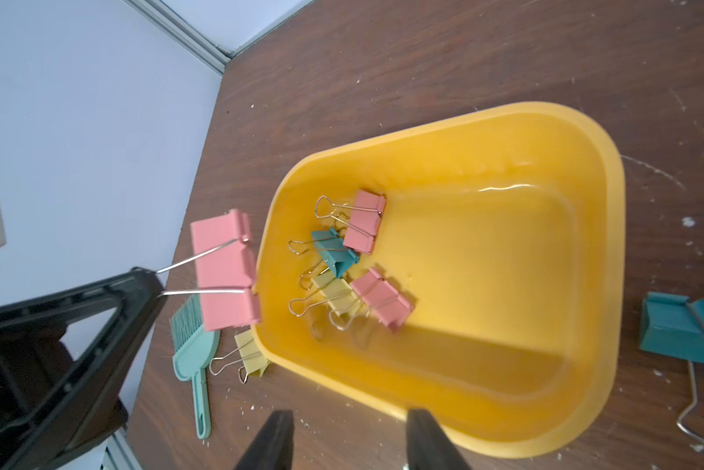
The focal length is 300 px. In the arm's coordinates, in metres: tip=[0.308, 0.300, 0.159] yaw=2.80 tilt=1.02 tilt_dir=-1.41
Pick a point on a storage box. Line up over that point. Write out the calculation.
Storage box: pixel (614, 268)
Where the gripper would land: (449, 411)
Error right in the image ≈ 0.086 m
Error up in the image ≈ 0.055 m
Image right, in the arm's axes = (cos(yaw), sin(yaw)) = (cos(2.80), sin(2.80)) = (-0.942, 0.335)
Image up, in the arm's axes = (-sin(yaw), cos(yaw)) = (-0.335, -0.942)
Move = error right × image right + error up × image up = 0.086 × (-0.942, 0.335) + 0.055 × (-0.335, -0.942) = (-0.099, -0.023) m
Goal = tip + move = (0.308, 0.300) + (-0.099, -0.023) = (0.209, 0.277) m
Distance to move = √((-0.099)² + (-0.023)²) = 0.102 m
Lined up before the move (within 0.02 m)? 0.102 ≥ 0.02, so no
